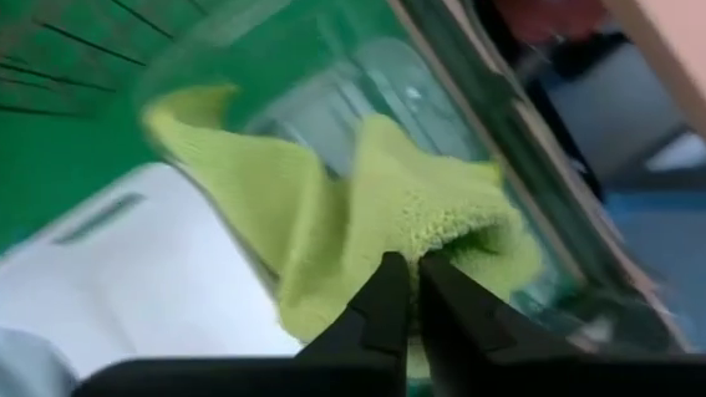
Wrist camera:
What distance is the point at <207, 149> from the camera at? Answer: 0.177 meters
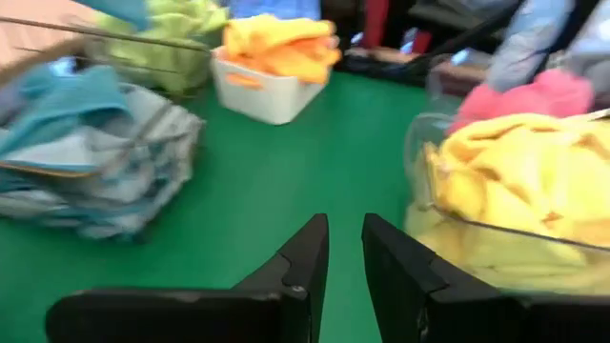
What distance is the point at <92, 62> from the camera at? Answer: 0.455 meters
